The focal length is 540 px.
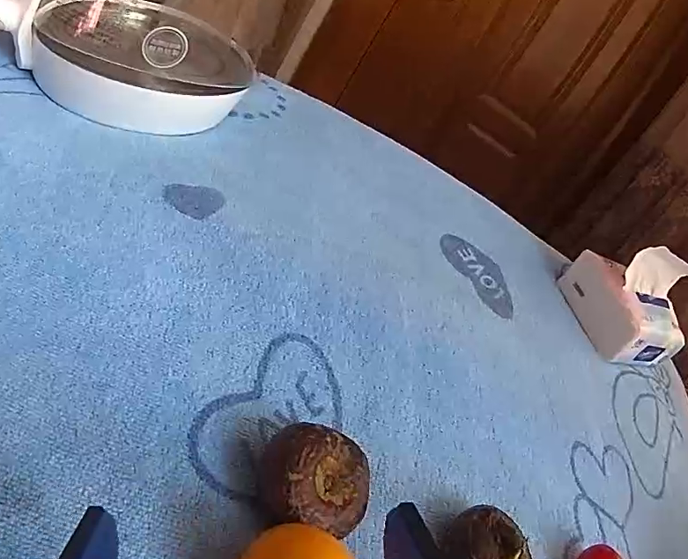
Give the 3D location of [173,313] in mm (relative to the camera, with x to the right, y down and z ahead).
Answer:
(-65, 12, 200)

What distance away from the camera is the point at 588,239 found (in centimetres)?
116.4

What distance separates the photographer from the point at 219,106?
1.022 ft

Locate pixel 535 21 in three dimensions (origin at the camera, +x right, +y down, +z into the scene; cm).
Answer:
(49.1, -65.1, 118.5)

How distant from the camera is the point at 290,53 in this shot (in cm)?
128.6

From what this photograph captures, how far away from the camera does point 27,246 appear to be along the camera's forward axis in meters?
0.182

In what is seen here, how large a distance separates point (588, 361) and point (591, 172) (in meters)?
1.128

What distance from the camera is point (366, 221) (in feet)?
1.115

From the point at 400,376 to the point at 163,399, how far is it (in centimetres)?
11.6

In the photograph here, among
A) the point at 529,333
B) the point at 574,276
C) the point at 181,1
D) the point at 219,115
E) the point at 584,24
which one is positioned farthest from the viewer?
the point at 584,24

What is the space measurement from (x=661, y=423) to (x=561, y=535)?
0.233 meters

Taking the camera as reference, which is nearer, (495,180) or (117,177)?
(117,177)

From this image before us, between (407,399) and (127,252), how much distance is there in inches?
5.42

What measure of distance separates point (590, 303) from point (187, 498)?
39.5 centimetres

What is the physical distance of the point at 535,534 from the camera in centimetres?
22.8

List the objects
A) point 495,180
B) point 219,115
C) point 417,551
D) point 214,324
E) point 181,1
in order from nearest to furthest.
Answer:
point 417,551 → point 214,324 → point 181,1 → point 219,115 → point 495,180

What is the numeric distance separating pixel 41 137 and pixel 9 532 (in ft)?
0.643

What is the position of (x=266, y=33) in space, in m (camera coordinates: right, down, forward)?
(-0.043, -0.159, 0.319)

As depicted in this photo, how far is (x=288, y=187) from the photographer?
320 millimetres

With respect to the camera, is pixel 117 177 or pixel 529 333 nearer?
pixel 117 177

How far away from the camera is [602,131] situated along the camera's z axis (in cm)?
129.6

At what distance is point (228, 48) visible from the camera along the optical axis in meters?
0.293

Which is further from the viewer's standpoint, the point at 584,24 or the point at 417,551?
the point at 584,24
